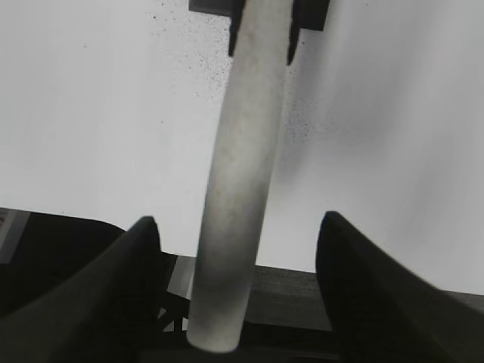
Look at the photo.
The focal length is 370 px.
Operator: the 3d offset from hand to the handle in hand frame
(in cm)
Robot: Left: 0.1 centimeters, then up: 3.7 centimeters, then back: 0.9 centimeters.
